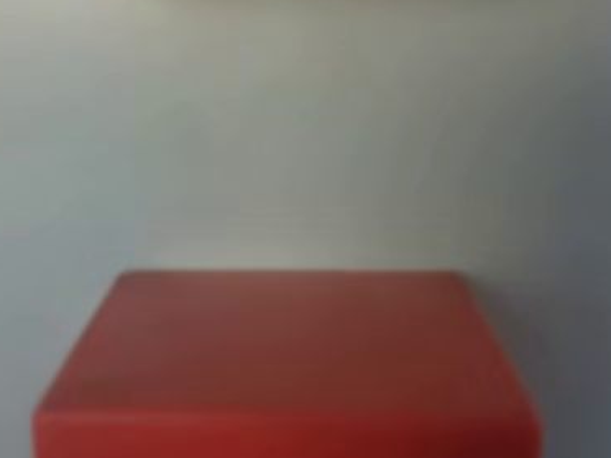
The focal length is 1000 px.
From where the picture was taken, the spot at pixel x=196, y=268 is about 0.125 metres away.
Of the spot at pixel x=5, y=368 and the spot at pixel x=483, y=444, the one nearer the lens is the spot at pixel x=483, y=444.
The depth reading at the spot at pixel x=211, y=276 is 0.124 metres.
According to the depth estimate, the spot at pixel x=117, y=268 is 0.124 metres from the camera.
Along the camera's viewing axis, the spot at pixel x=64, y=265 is 0.124 metres out.
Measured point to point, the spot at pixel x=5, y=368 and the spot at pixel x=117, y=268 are 0.020 metres apart.
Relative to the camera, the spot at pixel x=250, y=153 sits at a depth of 0.121 metres.
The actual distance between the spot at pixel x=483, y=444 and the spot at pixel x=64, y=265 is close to 0.061 metres.
